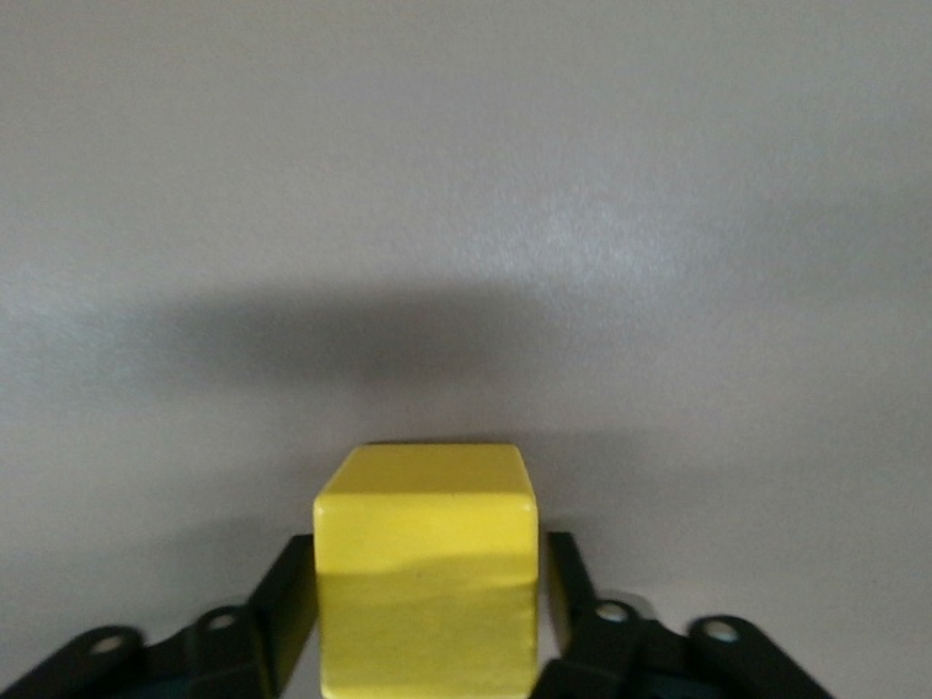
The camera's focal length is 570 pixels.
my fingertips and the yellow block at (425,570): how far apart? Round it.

0.04 m.

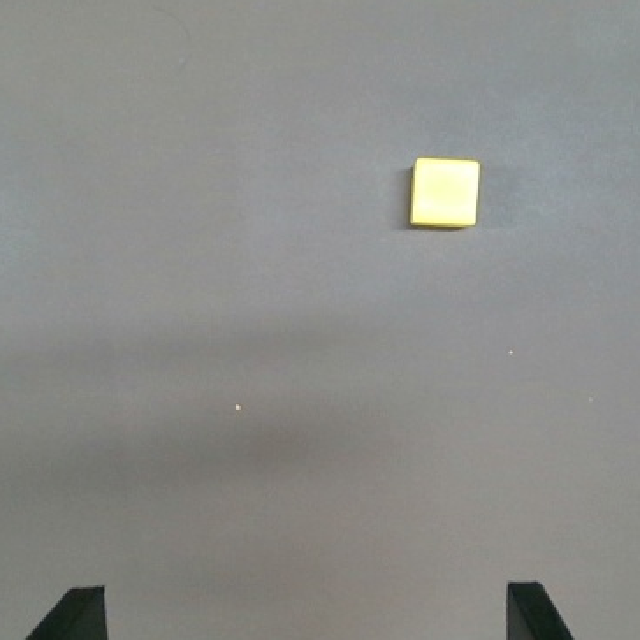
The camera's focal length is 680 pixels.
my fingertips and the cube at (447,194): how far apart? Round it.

0.41 m.

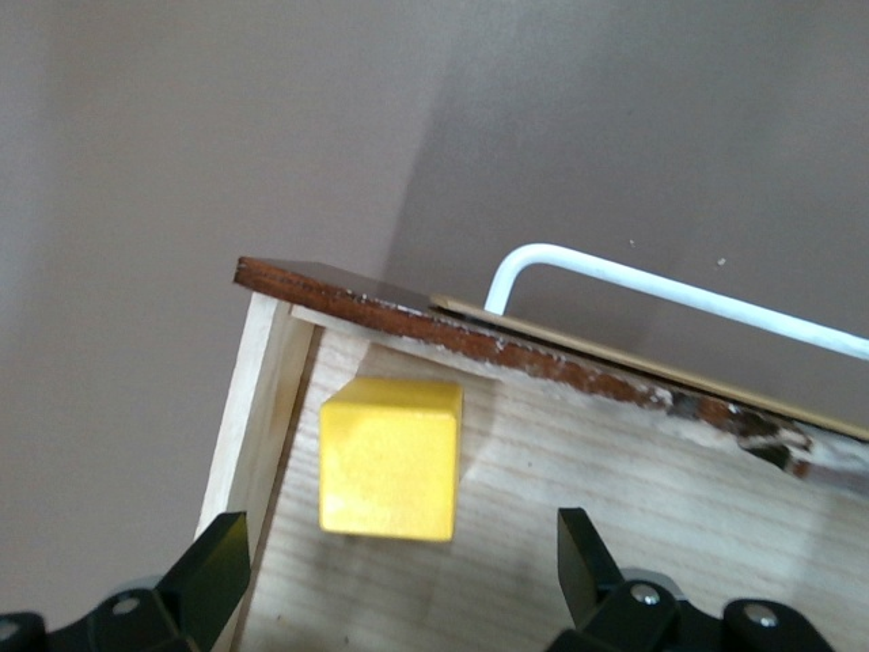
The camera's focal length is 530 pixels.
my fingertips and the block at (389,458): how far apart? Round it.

0.03 m.

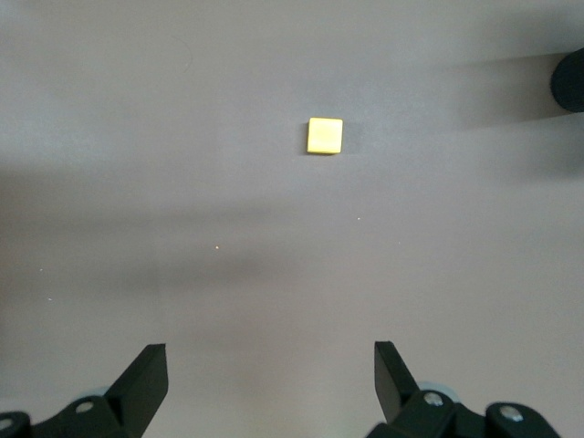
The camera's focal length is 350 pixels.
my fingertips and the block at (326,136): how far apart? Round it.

0.41 m.

